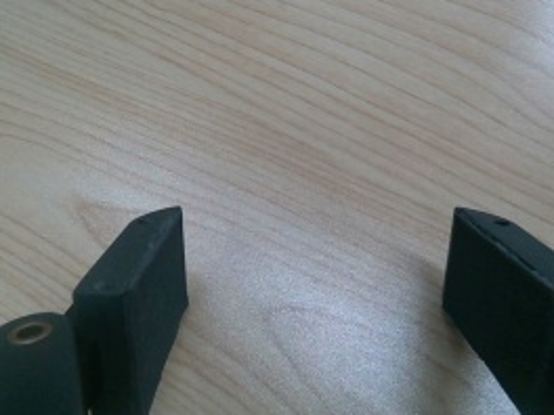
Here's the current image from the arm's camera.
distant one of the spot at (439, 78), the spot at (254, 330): the spot at (439, 78)
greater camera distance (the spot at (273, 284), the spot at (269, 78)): the spot at (269, 78)
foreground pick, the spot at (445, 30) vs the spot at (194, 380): the spot at (194, 380)
